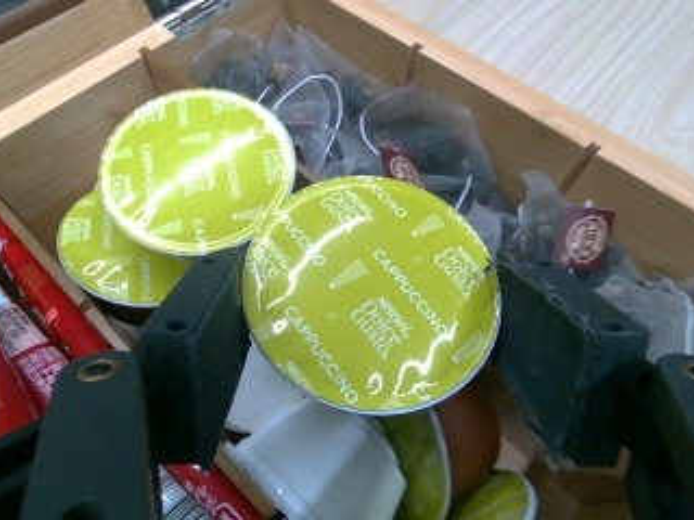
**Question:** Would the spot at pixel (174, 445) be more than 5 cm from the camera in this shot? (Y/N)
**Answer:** Y

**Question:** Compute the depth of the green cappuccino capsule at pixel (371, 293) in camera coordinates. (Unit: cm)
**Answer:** I'd estimate 8.6 cm.

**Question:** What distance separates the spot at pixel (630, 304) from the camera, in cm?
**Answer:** I'd say 13.5 cm.

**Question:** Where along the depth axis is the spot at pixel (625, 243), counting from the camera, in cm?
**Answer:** Roughly 16.0 cm from the viewpoint.

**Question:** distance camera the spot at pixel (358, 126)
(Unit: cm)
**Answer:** Approximately 17.0 cm.

